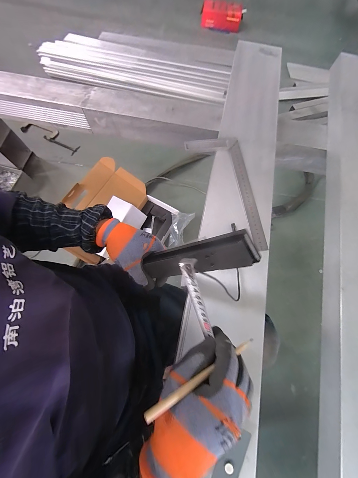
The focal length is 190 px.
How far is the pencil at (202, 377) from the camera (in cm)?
22.7
